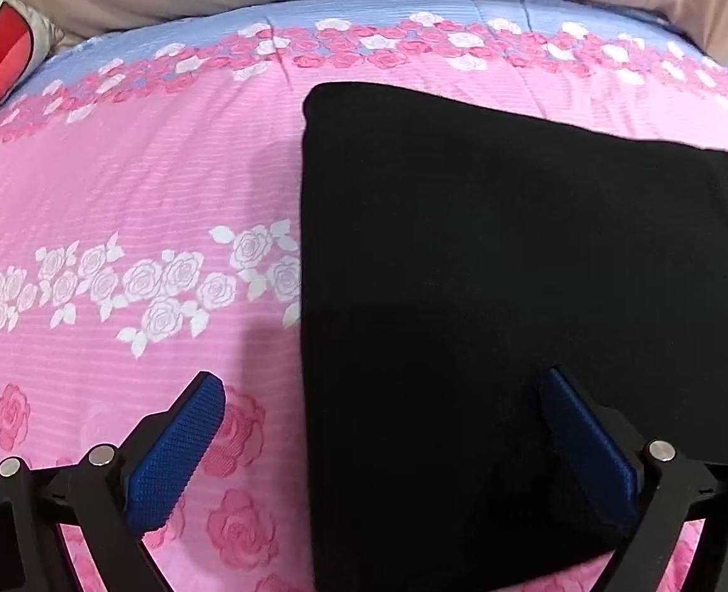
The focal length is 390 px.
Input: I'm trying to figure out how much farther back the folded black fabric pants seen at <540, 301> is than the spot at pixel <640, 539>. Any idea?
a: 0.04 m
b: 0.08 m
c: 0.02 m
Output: b
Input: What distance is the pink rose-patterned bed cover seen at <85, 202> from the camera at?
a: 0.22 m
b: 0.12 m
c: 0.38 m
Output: a
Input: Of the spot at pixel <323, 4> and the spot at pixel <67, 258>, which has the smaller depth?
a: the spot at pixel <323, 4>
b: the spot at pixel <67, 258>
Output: b
